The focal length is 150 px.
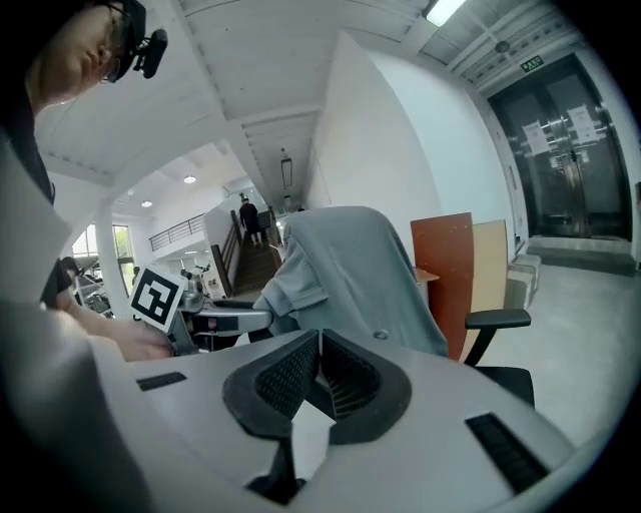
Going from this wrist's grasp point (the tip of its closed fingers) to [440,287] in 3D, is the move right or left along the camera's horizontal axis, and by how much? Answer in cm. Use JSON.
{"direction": "right", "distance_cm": 76.1}

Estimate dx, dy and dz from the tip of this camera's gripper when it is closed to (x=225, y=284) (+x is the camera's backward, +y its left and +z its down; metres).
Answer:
(-3.111, 2.200, 0.634)

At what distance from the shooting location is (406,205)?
3.194 feet

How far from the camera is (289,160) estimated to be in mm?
2413

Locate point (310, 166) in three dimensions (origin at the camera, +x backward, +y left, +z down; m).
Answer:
(-3.097, 0.180, -1.977)

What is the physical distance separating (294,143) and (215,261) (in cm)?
304.3

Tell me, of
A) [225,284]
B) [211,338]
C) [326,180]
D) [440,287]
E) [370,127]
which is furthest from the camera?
[225,284]

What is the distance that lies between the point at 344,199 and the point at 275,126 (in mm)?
1571

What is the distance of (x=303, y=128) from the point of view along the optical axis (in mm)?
2074

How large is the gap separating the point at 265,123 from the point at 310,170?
158.2cm

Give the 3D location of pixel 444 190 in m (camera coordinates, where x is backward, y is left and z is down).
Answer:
(-0.697, -0.734, -0.377)

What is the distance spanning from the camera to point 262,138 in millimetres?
2039

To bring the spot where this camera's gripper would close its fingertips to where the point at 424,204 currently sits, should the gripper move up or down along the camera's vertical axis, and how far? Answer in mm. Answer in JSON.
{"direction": "up", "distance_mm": 369}

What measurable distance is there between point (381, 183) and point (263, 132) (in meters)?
2.05

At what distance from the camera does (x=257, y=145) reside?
85.58 inches

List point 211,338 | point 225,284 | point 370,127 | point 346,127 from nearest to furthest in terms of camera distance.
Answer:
point 211,338 → point 370,127 → point 346,127 → point 225,284

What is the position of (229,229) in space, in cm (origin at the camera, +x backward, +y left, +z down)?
(-450.7, 292.6, -82.6)

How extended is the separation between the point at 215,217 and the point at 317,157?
127.52 inches

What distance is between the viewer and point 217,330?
17.5cm

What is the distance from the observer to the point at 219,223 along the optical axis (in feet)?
12.65

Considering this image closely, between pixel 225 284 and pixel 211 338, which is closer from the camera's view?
pixel 211 338

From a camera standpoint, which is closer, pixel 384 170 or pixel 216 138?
pixel 384 170

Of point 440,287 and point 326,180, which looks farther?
point 326,180

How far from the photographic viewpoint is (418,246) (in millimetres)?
949

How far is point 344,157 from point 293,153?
1.72 m

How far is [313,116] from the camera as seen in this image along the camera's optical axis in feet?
6.03

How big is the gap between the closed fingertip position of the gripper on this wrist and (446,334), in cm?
116.1
